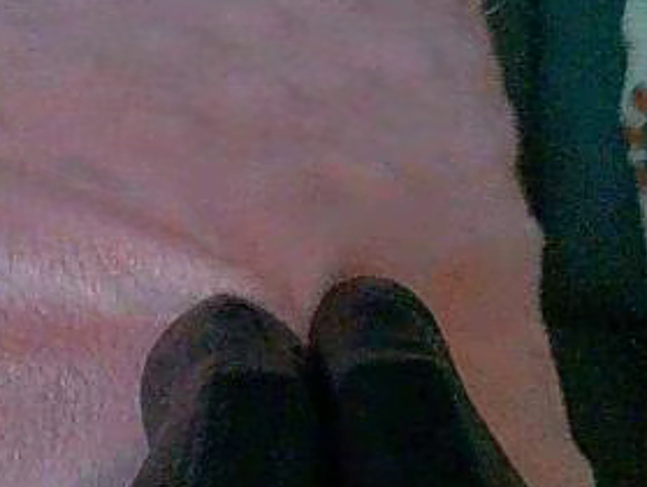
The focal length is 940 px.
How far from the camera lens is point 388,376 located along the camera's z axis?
0.076 metres

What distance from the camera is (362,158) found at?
0.164 meters

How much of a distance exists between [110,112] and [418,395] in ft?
0.347

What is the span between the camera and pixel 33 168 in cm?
13.6

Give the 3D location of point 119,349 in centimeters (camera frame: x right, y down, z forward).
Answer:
(-2.3, 1.2, 10.6)

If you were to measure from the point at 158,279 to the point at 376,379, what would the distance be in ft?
0.134

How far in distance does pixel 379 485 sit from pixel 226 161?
9.1cm

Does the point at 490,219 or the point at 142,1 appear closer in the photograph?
the point at 490,219

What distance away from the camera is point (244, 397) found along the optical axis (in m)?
0.072

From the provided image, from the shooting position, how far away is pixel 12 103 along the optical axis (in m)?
0.163

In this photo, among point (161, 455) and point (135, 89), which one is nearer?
point (161, 455)

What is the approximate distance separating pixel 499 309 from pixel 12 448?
78mm

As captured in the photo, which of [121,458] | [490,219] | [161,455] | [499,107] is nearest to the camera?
[161,455]

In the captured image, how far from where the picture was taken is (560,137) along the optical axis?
282 millimetres

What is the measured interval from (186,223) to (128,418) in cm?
3.1

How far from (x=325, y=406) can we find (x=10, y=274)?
2.14 inches

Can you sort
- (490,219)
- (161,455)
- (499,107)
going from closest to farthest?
(161,455) < (490,219) < (499,107)

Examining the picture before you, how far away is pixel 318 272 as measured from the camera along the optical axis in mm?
119

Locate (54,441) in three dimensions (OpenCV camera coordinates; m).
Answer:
(-0.030, 0.022, 0.102)

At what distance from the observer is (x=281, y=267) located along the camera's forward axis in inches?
4.61

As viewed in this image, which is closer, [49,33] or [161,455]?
[161,455]

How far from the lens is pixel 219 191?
13.7 centimetres

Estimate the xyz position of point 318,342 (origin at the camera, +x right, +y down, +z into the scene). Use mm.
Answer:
(-1, 10, 90)
